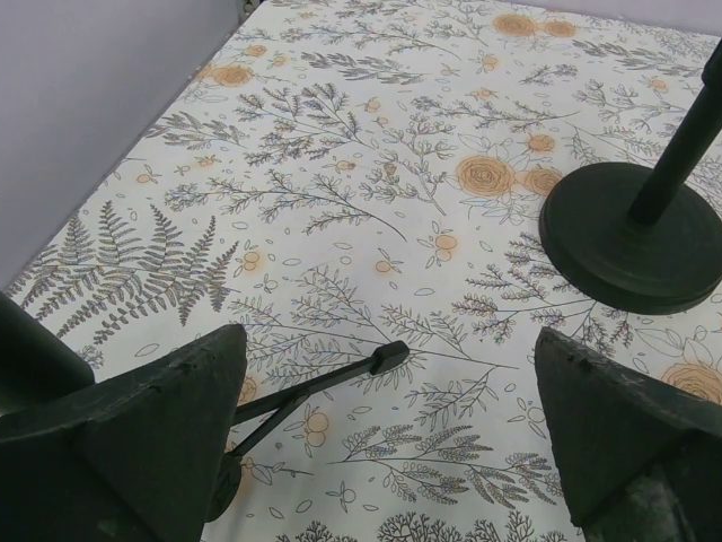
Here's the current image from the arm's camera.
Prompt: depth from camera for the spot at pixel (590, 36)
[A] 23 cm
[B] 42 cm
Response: B

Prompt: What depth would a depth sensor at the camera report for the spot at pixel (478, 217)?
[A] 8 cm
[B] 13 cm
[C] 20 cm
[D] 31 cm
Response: D

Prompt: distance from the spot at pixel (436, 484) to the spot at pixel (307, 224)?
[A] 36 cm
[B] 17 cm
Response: B

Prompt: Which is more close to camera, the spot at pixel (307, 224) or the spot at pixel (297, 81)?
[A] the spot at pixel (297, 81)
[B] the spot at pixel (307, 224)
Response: B

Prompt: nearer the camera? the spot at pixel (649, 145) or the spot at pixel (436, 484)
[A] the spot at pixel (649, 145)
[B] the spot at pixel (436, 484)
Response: B

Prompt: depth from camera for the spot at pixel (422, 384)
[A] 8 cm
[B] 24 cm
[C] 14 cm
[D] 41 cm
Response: B

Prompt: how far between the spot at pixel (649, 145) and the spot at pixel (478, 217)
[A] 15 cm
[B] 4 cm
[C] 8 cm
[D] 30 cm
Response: A

